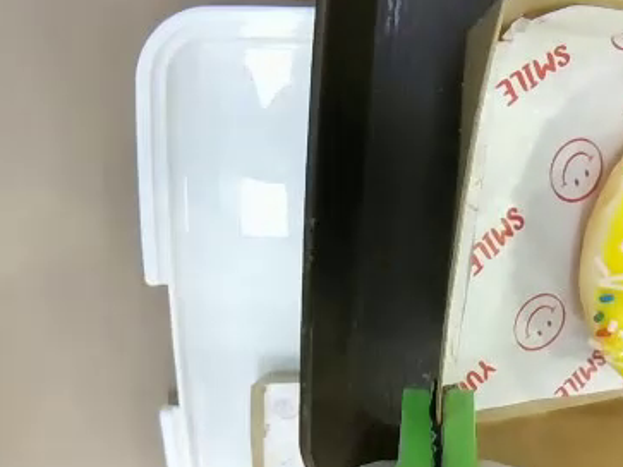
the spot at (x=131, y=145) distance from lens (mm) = 411
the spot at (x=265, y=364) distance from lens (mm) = 452
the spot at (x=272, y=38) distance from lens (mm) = 373
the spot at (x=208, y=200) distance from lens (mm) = 415
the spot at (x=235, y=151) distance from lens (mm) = 405
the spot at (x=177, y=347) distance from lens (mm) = 433
